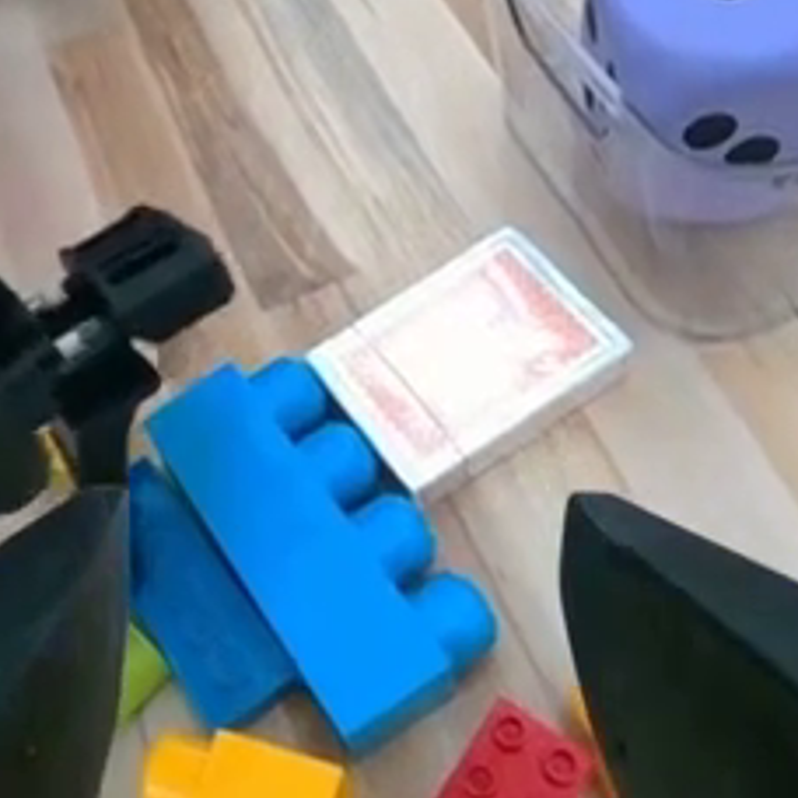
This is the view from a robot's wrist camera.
### The pink-white card at (488,348) stays put; if you carried the purple die at (726,1) there, would you move it right or left across the image?
left

### The green block at (152,663) is the target. Which way does the pink-white card at (488,348) have to move in the image to reach it, right or left?
left

### In camera terms, the target is the long blue block at (386,628): what left/right, up/down and forward/back move should the pink-white card at (488,348) make to get there? Measure in cm. Count right and up and forward as positive.
(-4.1, -8.2, -5.5)

### I'm curious, is the long blue block at (386,628) narrower than 3 centimeters? (yes/no)
no

### Is the pink-white card at (488,348) narrow enough for the fingers, given they open to 14 centimeters? (yes/no)
yes

